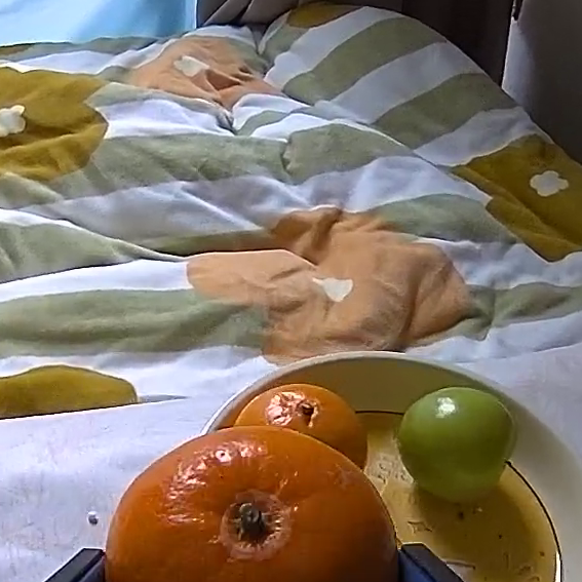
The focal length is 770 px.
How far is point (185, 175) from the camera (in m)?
0.834
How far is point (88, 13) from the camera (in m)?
1.341
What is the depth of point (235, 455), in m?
0.139
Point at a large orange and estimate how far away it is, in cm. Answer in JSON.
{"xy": [251, 550], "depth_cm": 12.7}
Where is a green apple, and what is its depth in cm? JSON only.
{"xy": [457, 435], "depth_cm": 33.9}
